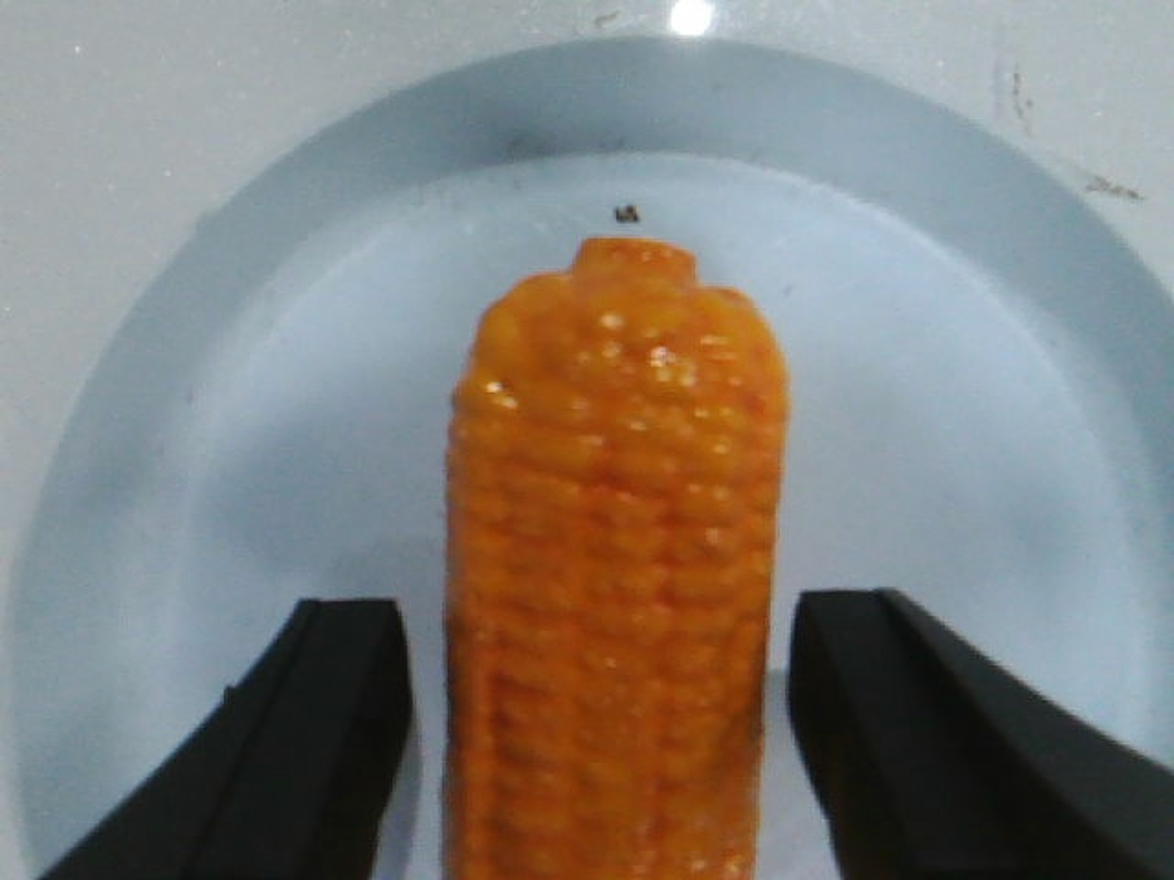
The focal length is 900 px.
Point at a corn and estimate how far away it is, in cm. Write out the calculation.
Location: (617, 429)
Endpoints: (449, 558), (771, 561)
Apparent span = √((771 - 449)² + (561 - 558)²) = 322 px
True span ≈ 4.0 cm
Depth = focal length · true span / apparent span = 900 · 4.0 / 322 = 11.2 cm
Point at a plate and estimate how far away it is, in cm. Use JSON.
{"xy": [976, 338], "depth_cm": 15.2}
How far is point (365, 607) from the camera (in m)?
0.108
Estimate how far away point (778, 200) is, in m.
0.153
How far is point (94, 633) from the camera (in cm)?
14.8
